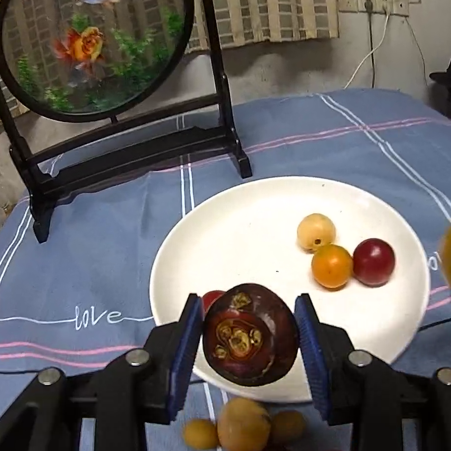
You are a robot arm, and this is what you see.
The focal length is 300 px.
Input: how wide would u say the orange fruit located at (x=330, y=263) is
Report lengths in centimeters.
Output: 3.6 centimeters.
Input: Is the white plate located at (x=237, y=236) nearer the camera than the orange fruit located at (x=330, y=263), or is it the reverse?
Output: The orange fruit.
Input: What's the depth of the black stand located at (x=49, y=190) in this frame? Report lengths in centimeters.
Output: 42.9 centimeters.
